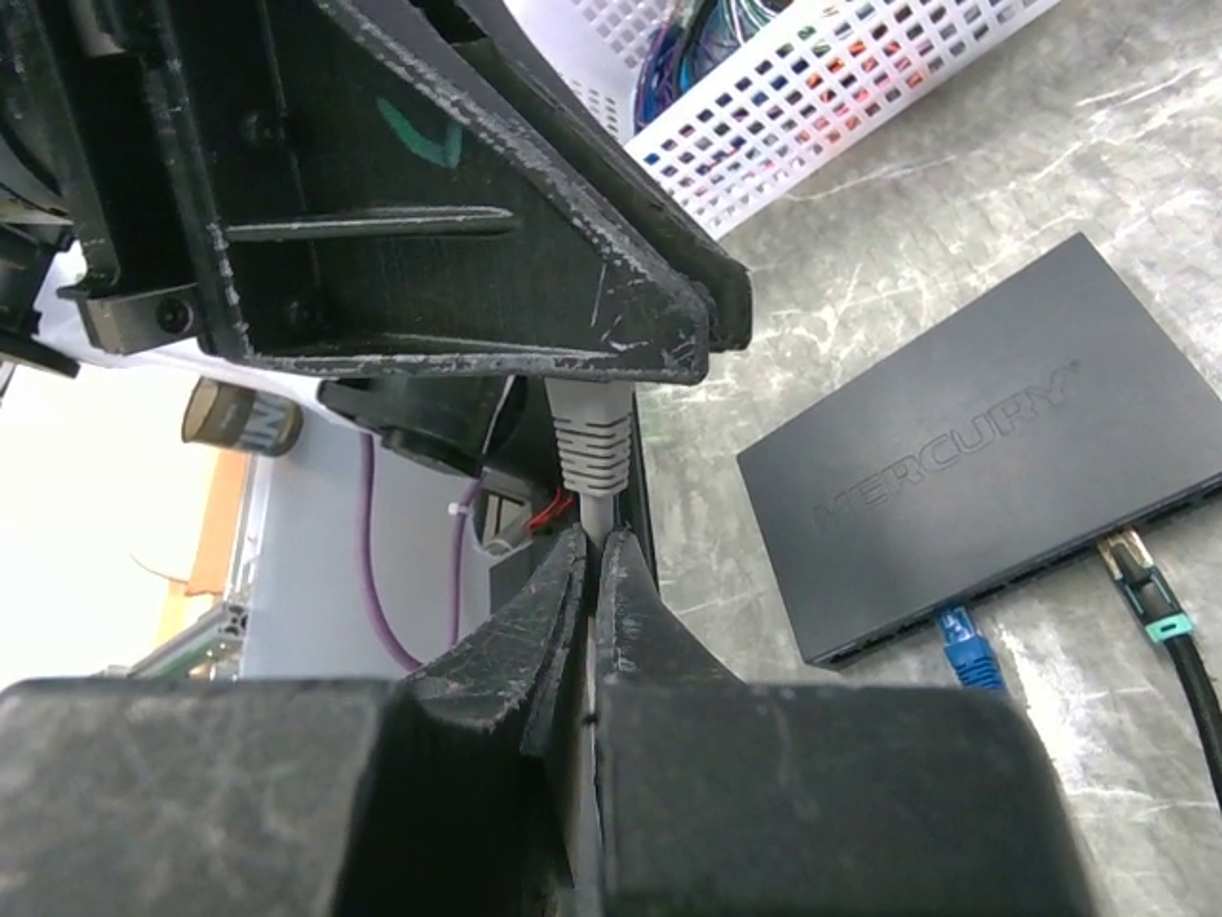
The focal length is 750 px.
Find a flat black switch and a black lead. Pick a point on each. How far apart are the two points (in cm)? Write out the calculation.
Flat black switch: at (993, 469), depth ≈ 26.1 cm
Black lead: at (1146, 593), depth ≈ 22.6 cm
Difference in the image plane ≈ 4.7 cm
Depth difference = 26.1 - 22.6 = 3.5 cm
Distance = √(difference in the image plane² + depth difference²) = √(4.7² + 3.5²) = 5.9 cm
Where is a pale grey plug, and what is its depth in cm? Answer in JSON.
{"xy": [592, 444], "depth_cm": 13.5}
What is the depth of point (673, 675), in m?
0.08
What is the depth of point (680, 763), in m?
0.03
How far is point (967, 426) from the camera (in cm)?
27.2
